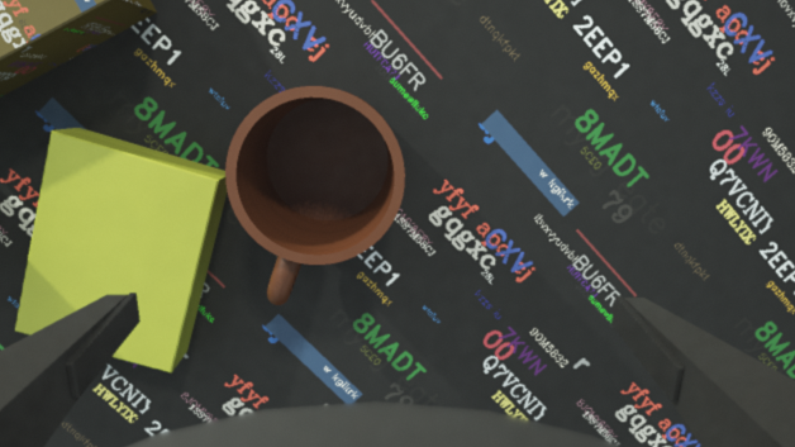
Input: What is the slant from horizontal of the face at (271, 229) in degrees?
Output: 90
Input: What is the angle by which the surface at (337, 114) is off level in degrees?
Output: 0
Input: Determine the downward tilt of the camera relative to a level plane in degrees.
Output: 79
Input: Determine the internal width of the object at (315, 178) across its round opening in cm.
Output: 6.4
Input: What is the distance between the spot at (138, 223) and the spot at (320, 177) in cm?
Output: 9.1
